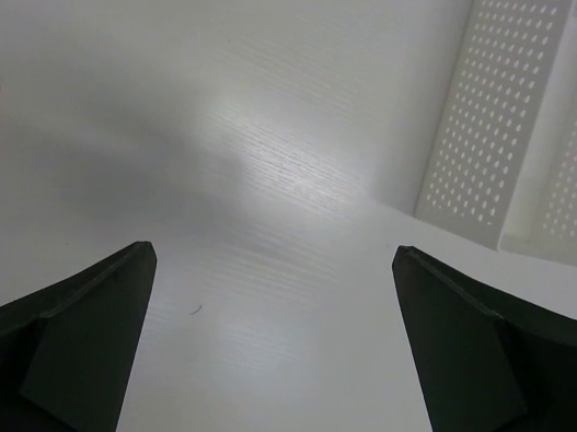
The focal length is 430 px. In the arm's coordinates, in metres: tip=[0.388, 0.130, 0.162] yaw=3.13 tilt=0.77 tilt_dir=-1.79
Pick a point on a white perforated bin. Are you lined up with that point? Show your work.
White perforated bin: pixel (531, 114)
Where the gripper would land, going straight down: (225, 197)
Gap right in the picture ≈ 0.177 m
Gap up in the picture ≈ 0.056 m
Picture right, in the arm's axes = (cos(yaw), sin(yaw)) = (cos(3.13), sin(3.13)) = (-1.000, 0.012)
Picture up, in the arm's axes = (-sin(yaw), cos(yaw)) = (-0.012, -1.000)
Move = gap right * picture right + gap up * picture up = 0.177 * (-1.000, 0.012) + 0.056 * (-0.012, -1.000) = (-0.178, -0.054) m
New position = tip + move = (0.388, 0.130) + (-0.178, -0.054) = (0.210, 0.076) m
Distance to move = sqrt((-0.178)^2 + (-0.054)^2) = 0.186 m
Lined up (within 0.02 m)? 0.186 >= 0.02, so no
